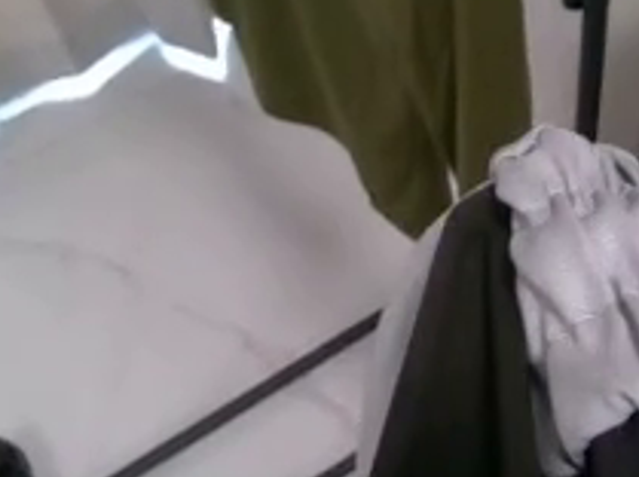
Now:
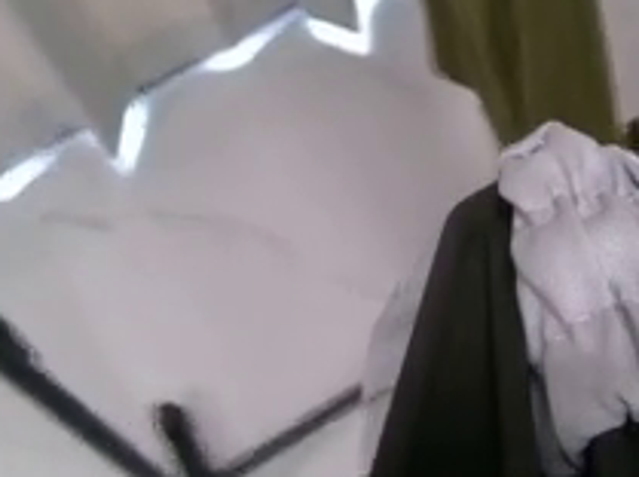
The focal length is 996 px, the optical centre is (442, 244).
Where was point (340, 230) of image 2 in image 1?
[188, 260]
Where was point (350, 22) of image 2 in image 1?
[207, 49]
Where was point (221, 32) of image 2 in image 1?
[70, 57]
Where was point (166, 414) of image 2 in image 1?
out of view
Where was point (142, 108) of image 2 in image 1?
out of view
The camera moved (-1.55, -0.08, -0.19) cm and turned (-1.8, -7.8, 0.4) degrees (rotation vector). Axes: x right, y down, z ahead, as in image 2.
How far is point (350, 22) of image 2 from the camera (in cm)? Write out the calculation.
Same point in image 1: (207, 49)
Lens distortion: small
With the camera's turn undone = (207, 49) rotated by (1.8, 7.8, -0.4) degrees = (344, 22)
Parallax in x = 344 - 350 = -6 px, too small to triangulate
Depth ≈ 156.3 cm
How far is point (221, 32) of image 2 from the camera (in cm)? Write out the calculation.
Same point in image 1: (70, 57)
Lens distortion: small
With the camera's turn undone = (70, 57) rotated by (1.8, 7.8, -0.4) degrees = (215, 35)
Parallax in x = 215 - 221 = -6 px, too small to triangulate
Depth ≈ 156.9 cm
